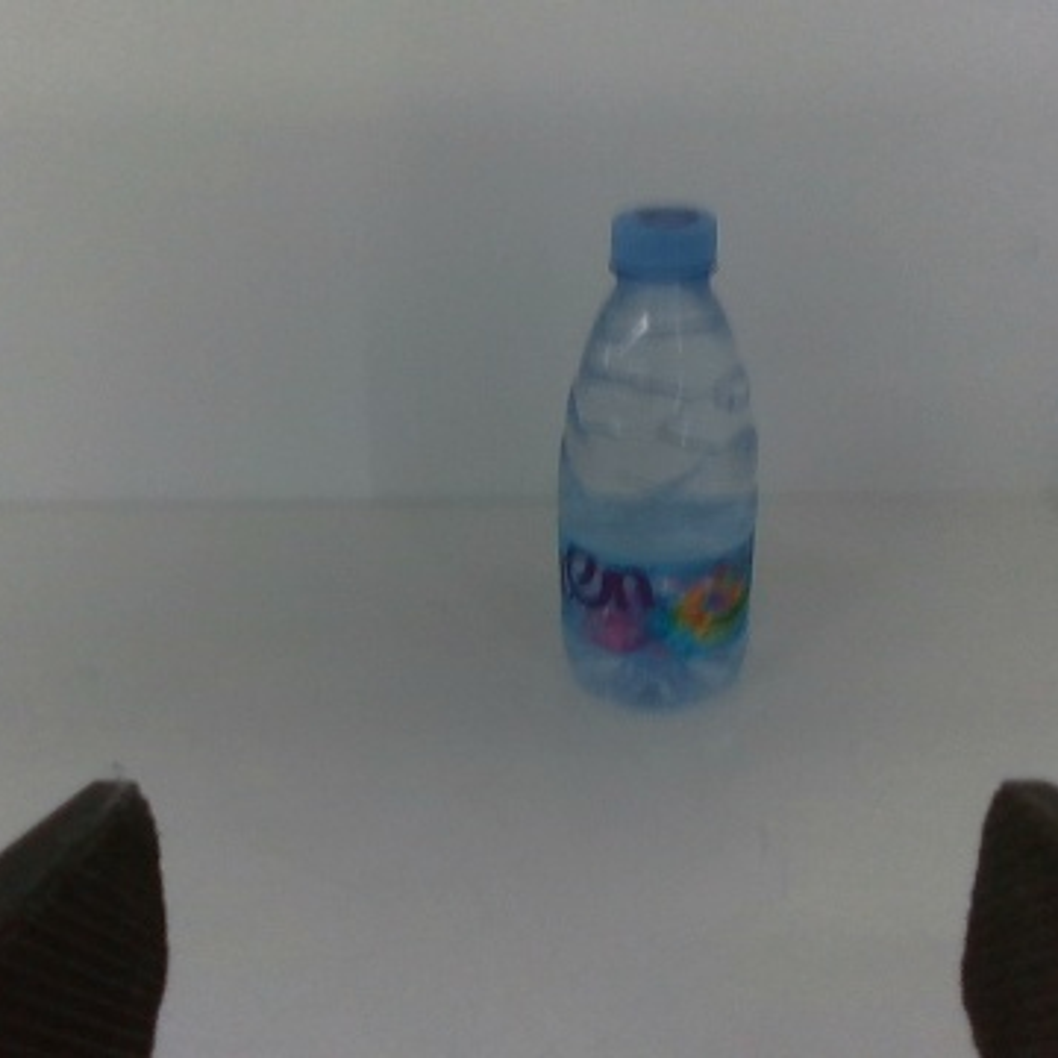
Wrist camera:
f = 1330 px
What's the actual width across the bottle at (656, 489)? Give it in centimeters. Just about 6.2 centimeters.
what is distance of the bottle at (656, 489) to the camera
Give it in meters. The camera is 0.419 meters from the bottle at (656, 489).
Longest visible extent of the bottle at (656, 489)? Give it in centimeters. I'd put the bottle at (656, 489) at 16.5 centimeters.
